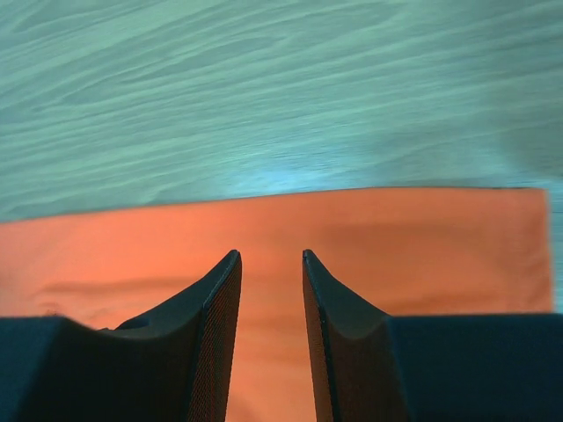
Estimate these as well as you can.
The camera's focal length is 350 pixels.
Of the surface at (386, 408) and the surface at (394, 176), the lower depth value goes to the surface at (386, 408).
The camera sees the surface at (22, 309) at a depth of 34.4 cm.
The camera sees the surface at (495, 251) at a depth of 16.9 cm.
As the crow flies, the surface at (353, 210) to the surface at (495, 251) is 7.4 cm.
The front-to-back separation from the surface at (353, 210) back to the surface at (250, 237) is 3.0 cm.
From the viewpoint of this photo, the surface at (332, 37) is 19.0 cm away.
